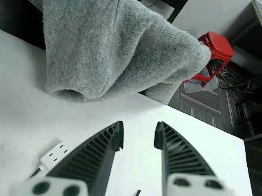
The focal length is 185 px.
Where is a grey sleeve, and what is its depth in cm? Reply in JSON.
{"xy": [111, 53], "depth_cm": 26.4}
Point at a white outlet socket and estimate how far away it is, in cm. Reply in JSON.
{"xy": [53, 154], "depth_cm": 35.3}
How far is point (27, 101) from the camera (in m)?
0.39
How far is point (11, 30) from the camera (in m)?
0.44
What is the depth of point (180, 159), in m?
0.09
